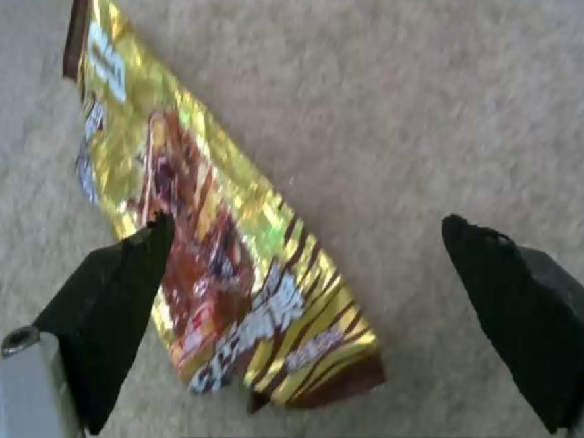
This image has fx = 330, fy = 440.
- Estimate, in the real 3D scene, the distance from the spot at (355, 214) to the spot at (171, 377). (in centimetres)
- 9.6 cm.
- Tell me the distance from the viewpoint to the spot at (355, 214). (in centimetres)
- 13.9 cm.
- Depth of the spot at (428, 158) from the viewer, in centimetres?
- 13.5 cm.
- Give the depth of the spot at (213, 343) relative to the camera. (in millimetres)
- 131 mm.
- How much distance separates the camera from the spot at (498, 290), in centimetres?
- 9.5 cm.
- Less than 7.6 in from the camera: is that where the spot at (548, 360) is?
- Yes.
